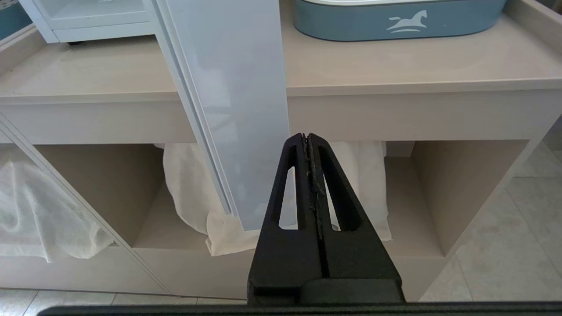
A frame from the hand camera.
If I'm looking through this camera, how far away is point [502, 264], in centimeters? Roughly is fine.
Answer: 105 cm
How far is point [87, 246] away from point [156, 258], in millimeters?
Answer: 189 mm
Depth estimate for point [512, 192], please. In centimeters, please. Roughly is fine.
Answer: 122 cm
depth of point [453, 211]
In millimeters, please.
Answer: 657 mm
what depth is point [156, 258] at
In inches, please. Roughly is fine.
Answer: 32 in
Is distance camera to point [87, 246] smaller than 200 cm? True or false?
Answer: true
